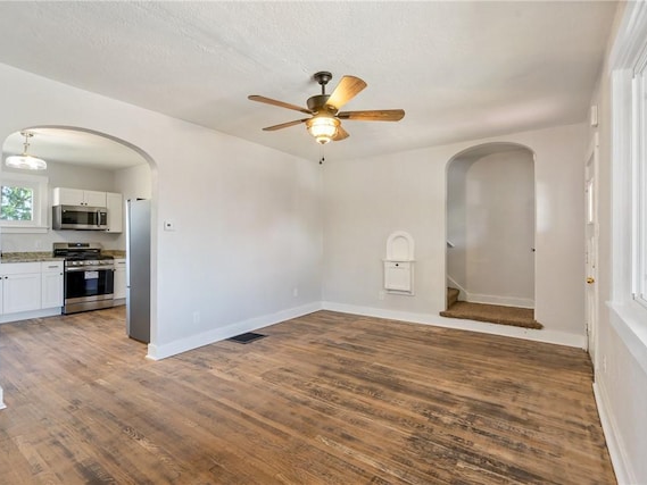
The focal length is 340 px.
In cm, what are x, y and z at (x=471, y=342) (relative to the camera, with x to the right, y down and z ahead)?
(180, 122, 419)

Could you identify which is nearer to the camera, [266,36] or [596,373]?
[266,36]

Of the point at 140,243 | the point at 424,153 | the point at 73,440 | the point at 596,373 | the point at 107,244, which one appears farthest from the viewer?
the point at 107,244

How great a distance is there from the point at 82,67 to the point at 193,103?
943 mm

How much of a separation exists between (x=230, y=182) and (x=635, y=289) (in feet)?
12.9

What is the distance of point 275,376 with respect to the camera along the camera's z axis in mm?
3097

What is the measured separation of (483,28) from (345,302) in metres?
4.45

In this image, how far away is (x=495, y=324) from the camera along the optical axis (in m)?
4.55

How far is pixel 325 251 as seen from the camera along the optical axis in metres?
6.09

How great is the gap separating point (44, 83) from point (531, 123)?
16.0 ft

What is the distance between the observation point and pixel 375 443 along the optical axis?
2.10 m

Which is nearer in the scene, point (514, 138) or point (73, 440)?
point (73, 440)

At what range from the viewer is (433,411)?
8.19ft

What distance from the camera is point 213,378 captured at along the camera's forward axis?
9.94 ft

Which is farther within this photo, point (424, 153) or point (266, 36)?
point (424, 153)

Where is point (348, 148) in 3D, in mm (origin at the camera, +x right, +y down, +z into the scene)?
(360, -1393, 4985)

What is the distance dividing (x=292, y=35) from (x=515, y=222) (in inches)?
193

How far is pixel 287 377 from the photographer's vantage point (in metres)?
3.07

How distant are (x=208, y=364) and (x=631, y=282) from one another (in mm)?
3373

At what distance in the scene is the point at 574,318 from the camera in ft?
13.5

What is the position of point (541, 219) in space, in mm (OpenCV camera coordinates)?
(2708, -284, 4315)

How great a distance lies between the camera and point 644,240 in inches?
71.5

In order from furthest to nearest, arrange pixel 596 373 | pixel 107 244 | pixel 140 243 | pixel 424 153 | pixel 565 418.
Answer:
pixel 107 244 > pixel 424 153 > pixel 140 243 > pixel 596 373 > pixel 565 418
